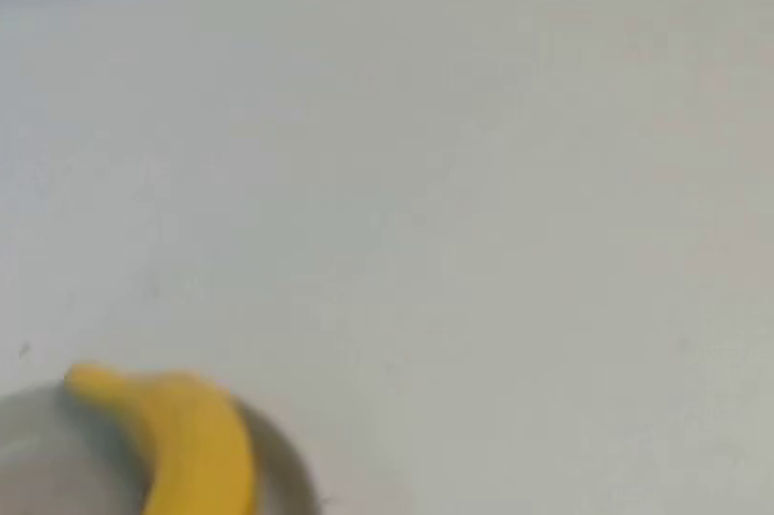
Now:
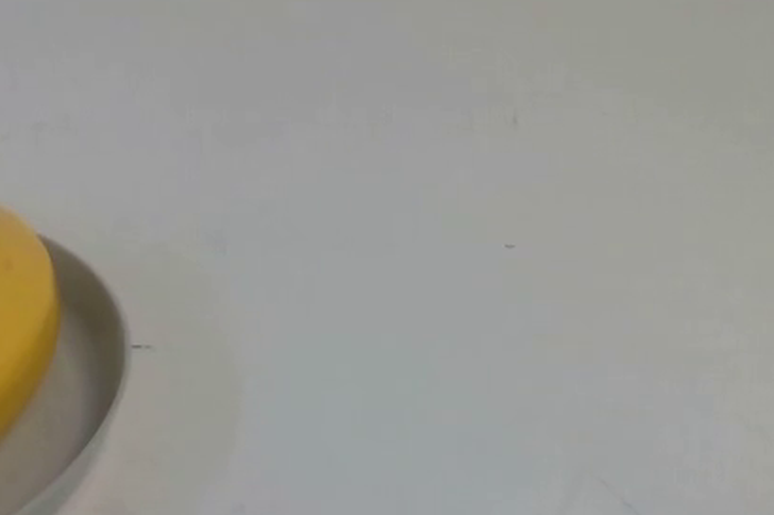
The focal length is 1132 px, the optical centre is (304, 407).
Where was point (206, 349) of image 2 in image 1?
[394, 501]
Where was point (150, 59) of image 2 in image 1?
[315, 176]
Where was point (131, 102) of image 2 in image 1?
[301, 228]
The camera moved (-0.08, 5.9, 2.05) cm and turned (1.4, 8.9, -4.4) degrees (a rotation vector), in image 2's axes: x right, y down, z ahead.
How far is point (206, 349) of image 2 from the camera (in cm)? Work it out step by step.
Same point in image 1: (394, 501)
Lens distortion: small
With the camera's turn undone = (394, 501) rotated by (-1.4, -8.9, 4.4) degrees = (209, 529)
Disparity in y = 529 - 349 = 180 px
Pixels from centre = 529 - 407 = 122 px
Depth = (focal length * move down - pixels from centre * move ahead) / disparity = (1132 * 5.9 - 122 * 2.05) / 180 = (6678.8 - 250.1) / 180 = 6428.7 / 180 = 35.7 cm
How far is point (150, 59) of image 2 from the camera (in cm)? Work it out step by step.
Same point in image 1: (315, 176)
Lens distortion: small
With the camera's turn undone = (315, 176) rotated by (-1.4, -8.9, 4.4) degrees = (155, 197)
Disparity in y = 197 - 59 = 138 px
Pixels from centre = 197 - 407 = -210 px
Depth = (focal length * move down - pixels from centre * move ahead) / disparity = (1132 * 5.9 - (-210) * 2.05) / 138 = (6678.8 - (-430.5)) / 138 = 7109.3 / 138 = 51.5 cm
